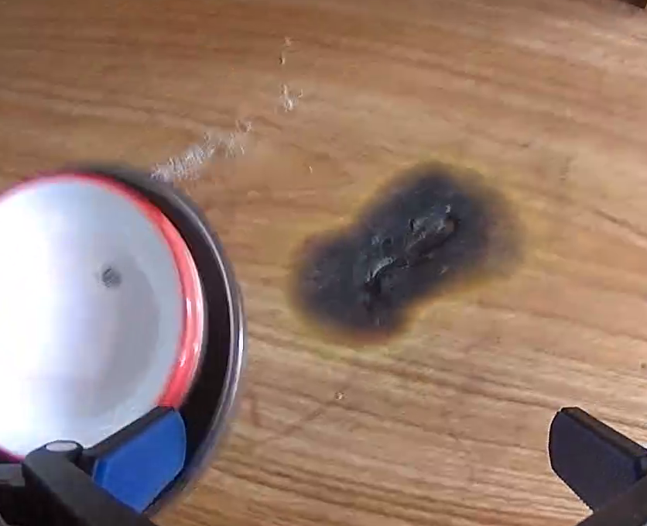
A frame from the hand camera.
Prompt: From where the camera stands, is the point at (83, 311) or the point at (25, 103) closer?
Response: It's the point at (83, 311).

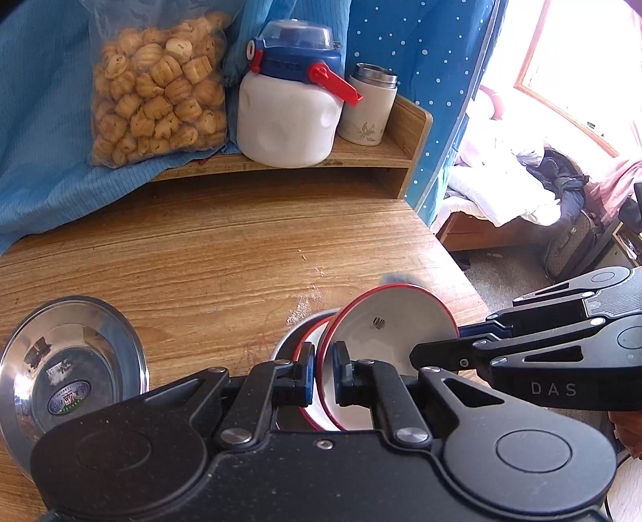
Prompt: From where the camera stands, is the point at (497, 137) or the point at (250, 98) closer?
Response: It's the point at (250, 98).

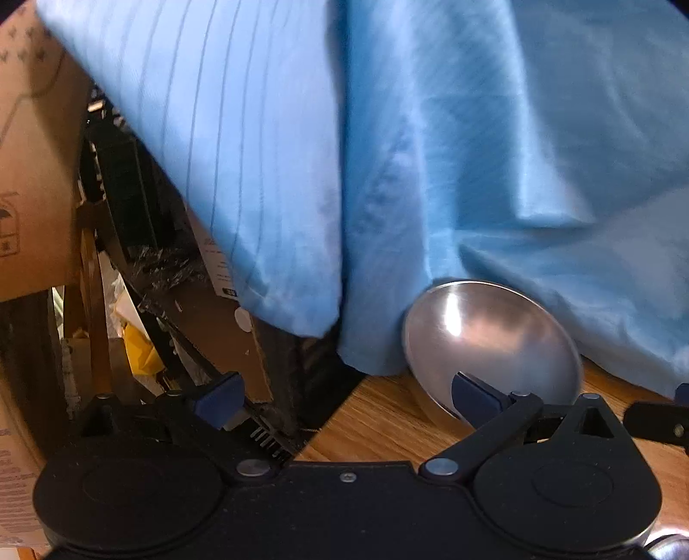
Prompt: From where the camera stands, is the point at (490, 408) or the point at (401, 192) closer?
Response: It's the point at (490, 408).

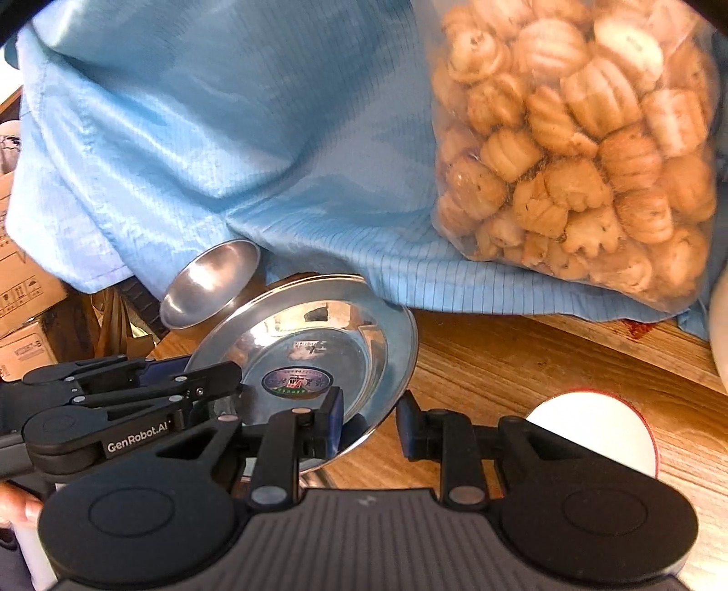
Prompt: From where the camera stands, is the point at (237, 438) or the point at (113, 235) closer?
Response: It's the point at (237, 438).

